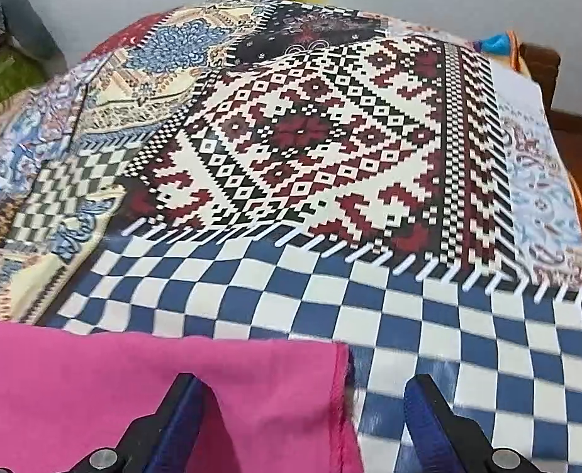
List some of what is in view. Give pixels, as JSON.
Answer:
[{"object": "pink pants", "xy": [111, 437]}]

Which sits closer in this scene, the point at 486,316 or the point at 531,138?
the point at 486,316

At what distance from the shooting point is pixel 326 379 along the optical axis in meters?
0.119

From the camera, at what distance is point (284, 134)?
0.893 feet

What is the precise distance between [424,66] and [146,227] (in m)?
0.256

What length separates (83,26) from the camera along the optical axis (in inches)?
49.32

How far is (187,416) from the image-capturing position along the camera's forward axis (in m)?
0.098

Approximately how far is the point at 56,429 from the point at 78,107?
45.5 centimetres

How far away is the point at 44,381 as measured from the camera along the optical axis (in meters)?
0.121

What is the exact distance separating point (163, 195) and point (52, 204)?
198 mm

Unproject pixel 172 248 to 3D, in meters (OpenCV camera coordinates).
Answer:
(-0.063, 0.005, 0.200)

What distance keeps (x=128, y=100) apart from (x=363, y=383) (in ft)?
1.362

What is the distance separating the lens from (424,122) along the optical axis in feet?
0.841

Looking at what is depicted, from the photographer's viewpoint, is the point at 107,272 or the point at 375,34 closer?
the point at 107,272

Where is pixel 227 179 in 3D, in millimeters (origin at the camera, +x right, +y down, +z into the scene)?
(-41, -37, 248)

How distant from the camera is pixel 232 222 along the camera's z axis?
0.215 meters

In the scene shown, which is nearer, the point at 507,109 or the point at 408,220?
the point at 408,220

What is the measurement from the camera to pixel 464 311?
0.156 metres
